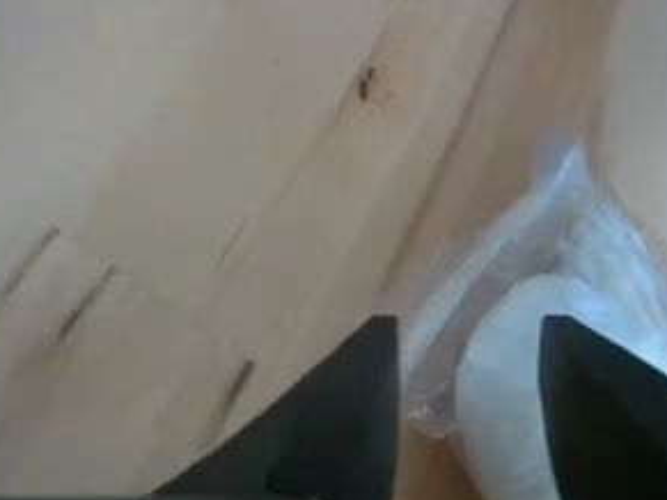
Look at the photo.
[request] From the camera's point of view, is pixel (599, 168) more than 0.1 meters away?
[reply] yes
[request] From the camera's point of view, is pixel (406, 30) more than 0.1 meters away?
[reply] yes
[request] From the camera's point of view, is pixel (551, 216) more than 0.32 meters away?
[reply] no
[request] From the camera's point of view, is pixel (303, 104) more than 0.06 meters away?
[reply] yes
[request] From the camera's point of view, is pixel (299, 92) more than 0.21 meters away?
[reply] no
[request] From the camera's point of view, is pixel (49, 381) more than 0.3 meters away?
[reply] no
